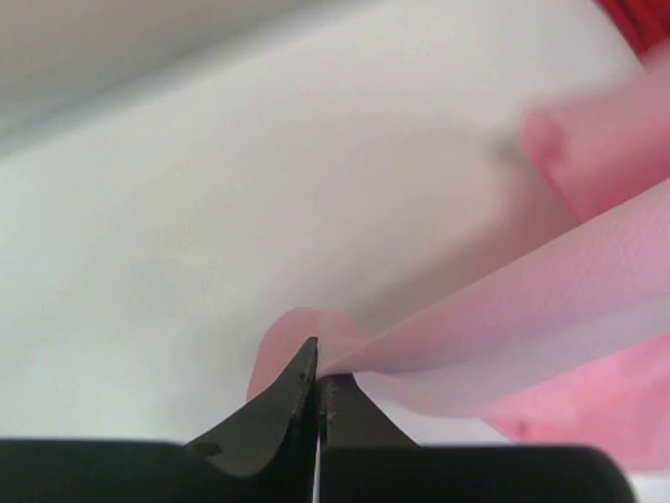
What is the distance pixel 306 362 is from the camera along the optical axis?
4.82 inches

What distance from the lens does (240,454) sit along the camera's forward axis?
0.238 ft

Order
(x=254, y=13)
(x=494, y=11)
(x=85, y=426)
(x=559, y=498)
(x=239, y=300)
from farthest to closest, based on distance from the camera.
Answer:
(x=494, y=11) → (x=254, y=13) → (x=239, y=300) → (x=85, y=426) → (x=559, y=498)

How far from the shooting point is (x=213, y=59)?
37.9 cm

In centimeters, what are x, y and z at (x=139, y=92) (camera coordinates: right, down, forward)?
(-12.8, -10.3, 36.0)

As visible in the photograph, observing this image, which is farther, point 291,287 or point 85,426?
point 291,287

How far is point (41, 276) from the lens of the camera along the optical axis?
0.31 metres

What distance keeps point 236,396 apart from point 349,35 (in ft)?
0.90

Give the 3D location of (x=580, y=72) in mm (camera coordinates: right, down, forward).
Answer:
(204, -149, 453)

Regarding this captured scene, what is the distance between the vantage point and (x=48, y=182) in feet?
1.08

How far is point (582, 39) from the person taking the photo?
0.47 meters

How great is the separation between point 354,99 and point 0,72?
229mm

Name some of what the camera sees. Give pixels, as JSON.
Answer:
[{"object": "pink t-shirt", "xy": [591, 296]}]

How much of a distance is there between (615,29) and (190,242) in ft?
1.35

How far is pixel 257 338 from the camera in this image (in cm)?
32.6

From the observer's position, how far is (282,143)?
37.1cm

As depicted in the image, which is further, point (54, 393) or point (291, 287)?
point (291, 287)

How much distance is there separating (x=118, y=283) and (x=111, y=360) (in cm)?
4.5
